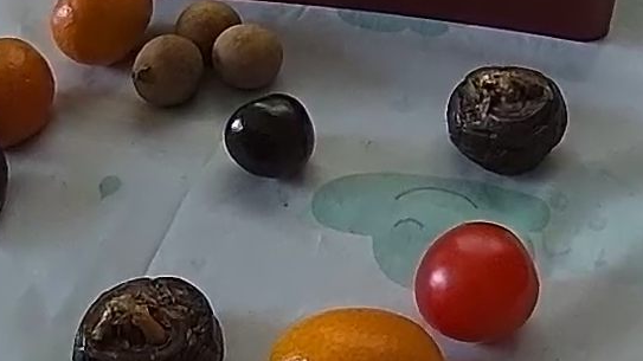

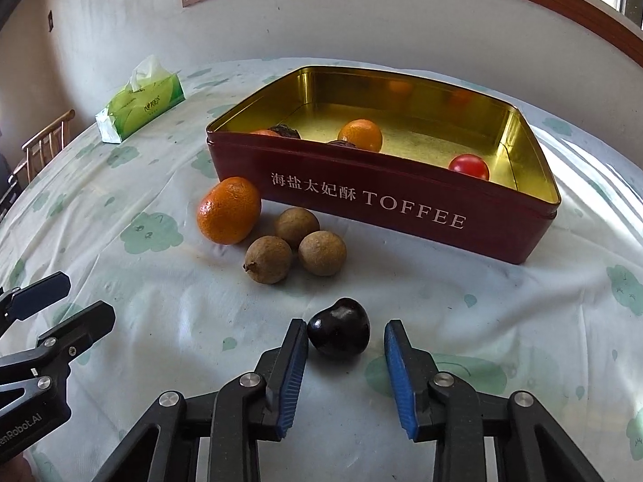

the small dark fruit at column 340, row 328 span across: 26 millimetres
